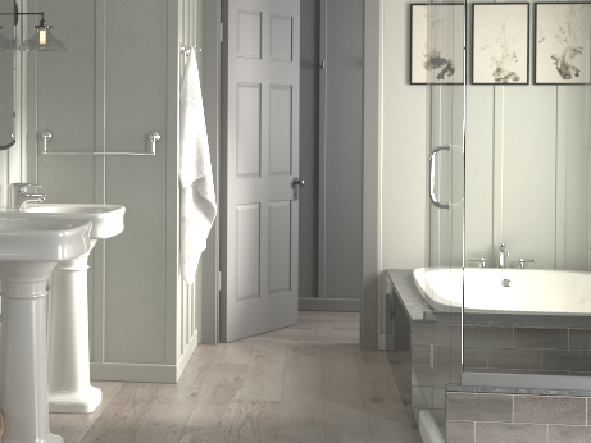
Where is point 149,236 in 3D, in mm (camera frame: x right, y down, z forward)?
(-723, 75, 5594)

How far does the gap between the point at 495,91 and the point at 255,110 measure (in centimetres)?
331

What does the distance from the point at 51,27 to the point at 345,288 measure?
133 inches

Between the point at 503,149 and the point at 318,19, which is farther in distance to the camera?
the point at 318,19

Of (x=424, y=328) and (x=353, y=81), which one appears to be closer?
(x=424, y=328)

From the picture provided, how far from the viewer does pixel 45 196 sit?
5.59 metres

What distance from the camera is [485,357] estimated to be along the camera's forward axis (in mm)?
3743

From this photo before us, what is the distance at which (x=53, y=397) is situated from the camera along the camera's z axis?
5014 millimetres

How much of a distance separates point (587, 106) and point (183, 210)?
2528 mm

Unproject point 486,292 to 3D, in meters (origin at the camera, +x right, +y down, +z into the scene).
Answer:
(0.60, 0.22, 3.73)

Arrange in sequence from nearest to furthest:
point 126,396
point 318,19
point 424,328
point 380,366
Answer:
point 424,328
point 126,396
point 380,366
point 318,19

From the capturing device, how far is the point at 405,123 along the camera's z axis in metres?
6.55

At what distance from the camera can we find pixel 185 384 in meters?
5.62

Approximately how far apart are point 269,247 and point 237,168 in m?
0.62

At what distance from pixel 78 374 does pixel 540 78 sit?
8.16ft

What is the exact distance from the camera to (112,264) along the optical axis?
18.4ft

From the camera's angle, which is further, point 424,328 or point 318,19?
point 318,19

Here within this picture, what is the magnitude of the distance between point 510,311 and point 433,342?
2.90ft

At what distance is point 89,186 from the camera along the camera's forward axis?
5580 mm

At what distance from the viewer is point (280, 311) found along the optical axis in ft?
23.6

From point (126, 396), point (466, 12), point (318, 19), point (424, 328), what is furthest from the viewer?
point (318, 19)

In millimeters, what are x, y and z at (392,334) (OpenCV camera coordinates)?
(496, 585, 6077)

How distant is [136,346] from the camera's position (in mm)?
5641
